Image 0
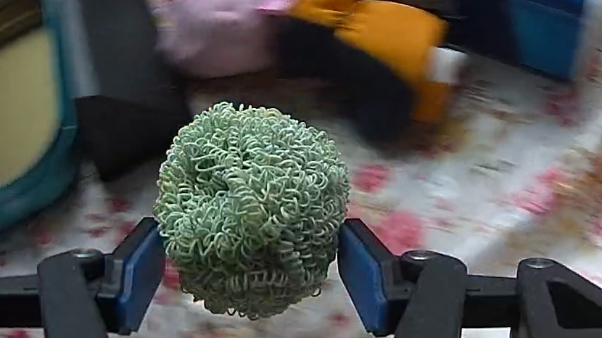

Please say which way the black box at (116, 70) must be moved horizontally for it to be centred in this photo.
Right.
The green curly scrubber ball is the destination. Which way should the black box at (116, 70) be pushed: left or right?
Right.
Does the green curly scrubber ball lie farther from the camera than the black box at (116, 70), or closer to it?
Closer.
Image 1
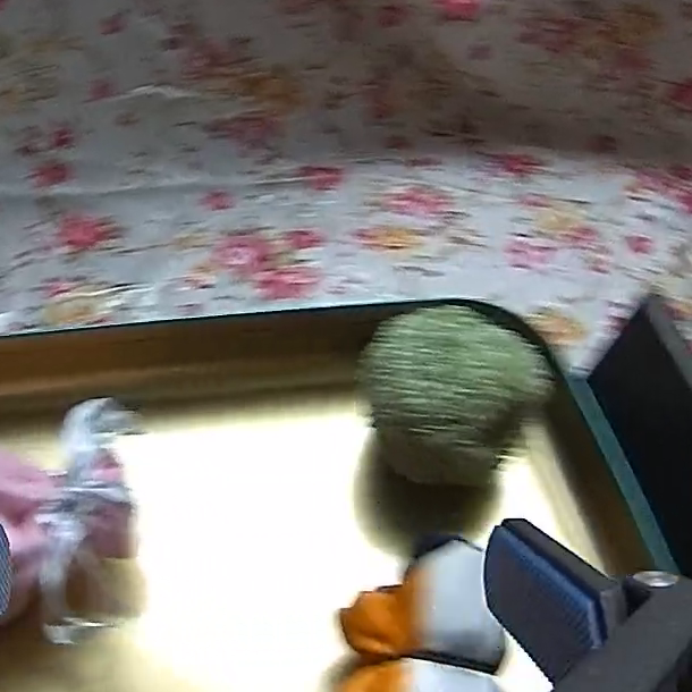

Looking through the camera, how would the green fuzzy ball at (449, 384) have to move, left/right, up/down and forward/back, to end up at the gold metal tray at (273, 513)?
56 millimeters to the left, 45 millimeters down and 19 millimeters forward.
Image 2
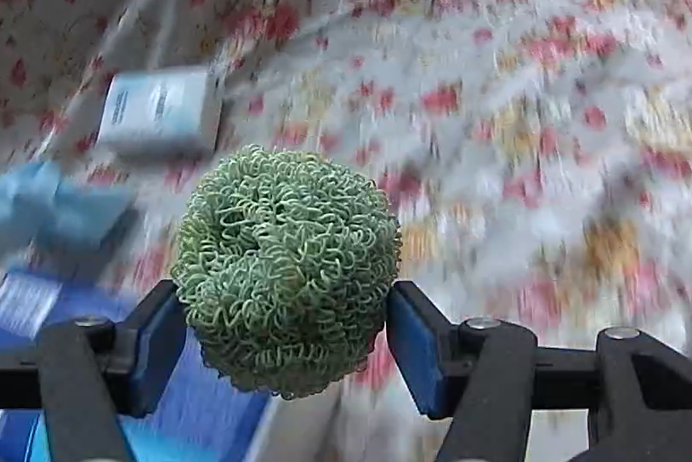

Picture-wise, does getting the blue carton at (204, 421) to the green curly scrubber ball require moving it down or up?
Up.
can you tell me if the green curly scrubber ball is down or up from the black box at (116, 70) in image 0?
Down.
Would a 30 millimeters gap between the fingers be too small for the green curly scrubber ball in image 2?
Yes.
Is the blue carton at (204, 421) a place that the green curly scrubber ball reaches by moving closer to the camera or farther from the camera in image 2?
Farther.
